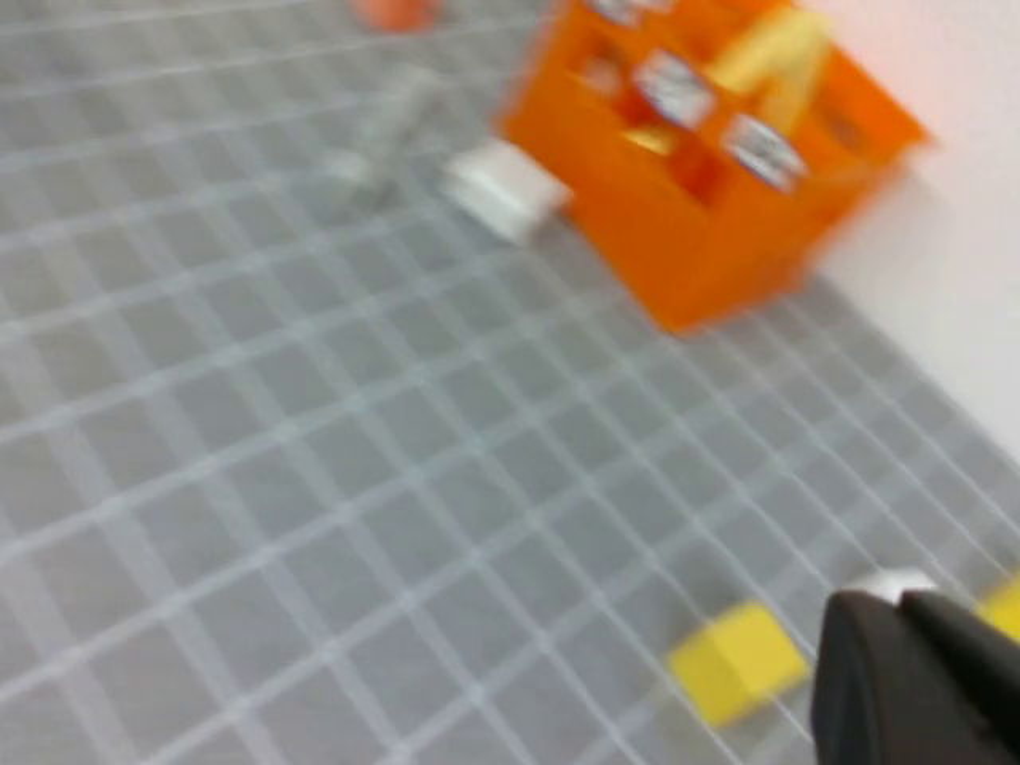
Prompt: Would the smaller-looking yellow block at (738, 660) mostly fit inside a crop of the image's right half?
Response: yes

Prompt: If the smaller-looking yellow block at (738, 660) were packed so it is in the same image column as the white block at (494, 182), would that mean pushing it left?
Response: yes

